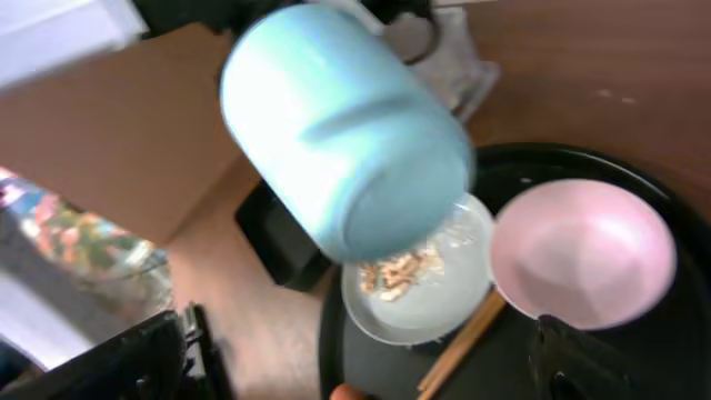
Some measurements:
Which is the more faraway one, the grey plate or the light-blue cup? The grey plate
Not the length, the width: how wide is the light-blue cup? 6.1 cm
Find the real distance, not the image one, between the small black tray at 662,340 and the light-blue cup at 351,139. 28.1 cm
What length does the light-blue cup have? 10.0 cm
